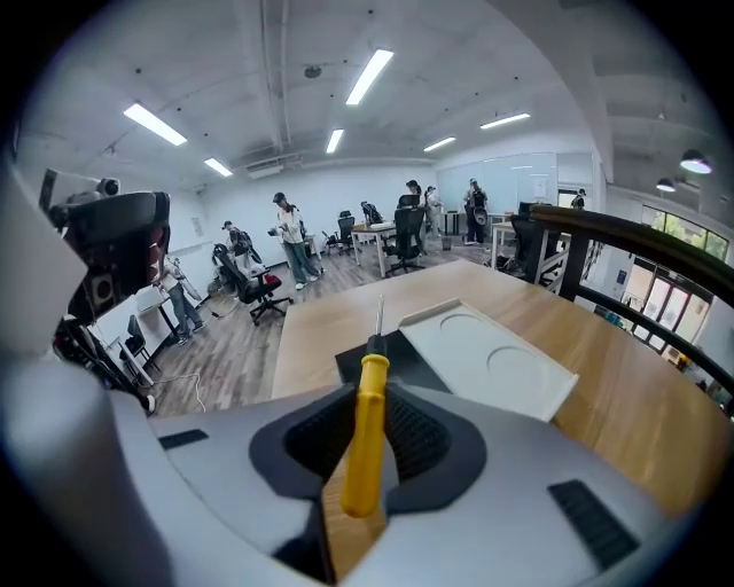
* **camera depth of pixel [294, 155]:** 3.61 metres
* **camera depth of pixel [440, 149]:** 4.57 metres
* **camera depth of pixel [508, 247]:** 3.56 metres
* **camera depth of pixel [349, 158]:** 4.20 metres
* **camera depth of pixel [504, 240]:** 3.80 metres
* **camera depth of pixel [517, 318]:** 0.35 metres
